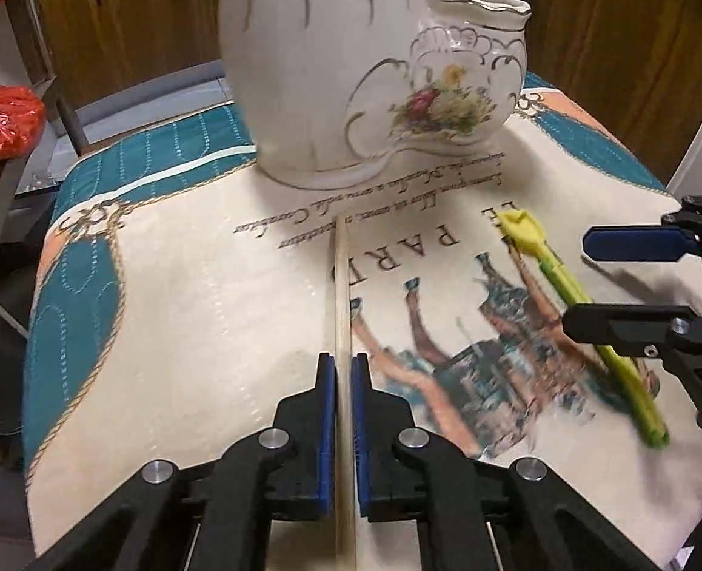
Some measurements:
Input: What's the distance to the spot at (188, 33) from the camera position? (Unit: inches)
Output: Around 44.4 inches
Input: What's farther from the viewpoint: the spot at (422, 64) or the spot at (313, 22)?
Output: The spot at (422, 64)
Input: quick q: the spot at (474, 422) under 10 inches from the cam? Return a boolean.
Output: True
Input: closer one? the spot at (531, 57) / the spot at (234, 25)
Output: The spot at (234, 25)
Input: what is distance of the spot at (152, 260) to the camera
(Unit: inches)
Output: Around 6.1 inches
Input: Judging from the image, how far is the spot at (313, 22) from the spot at (531, 57)? (Unit: inches)
Output: Around 25.2 inches
